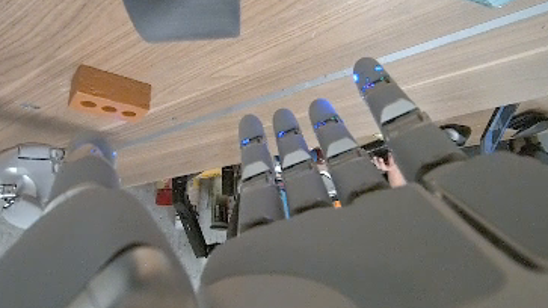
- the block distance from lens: 16.4 inches
